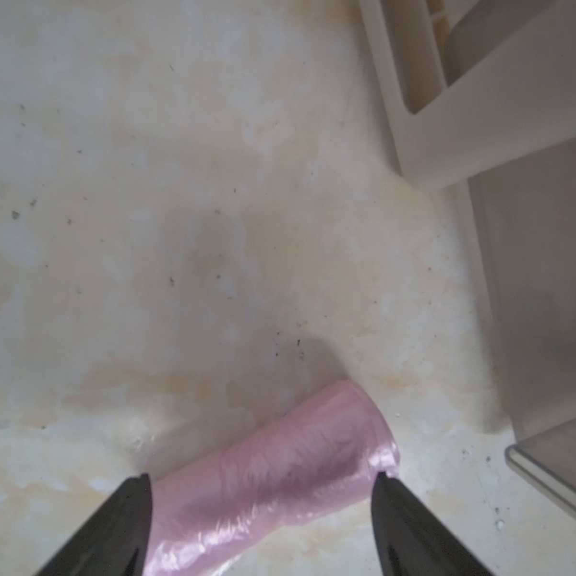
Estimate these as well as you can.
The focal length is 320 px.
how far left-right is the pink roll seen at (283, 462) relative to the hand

Right: 1.0cm

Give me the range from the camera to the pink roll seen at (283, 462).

Around 11.0cm

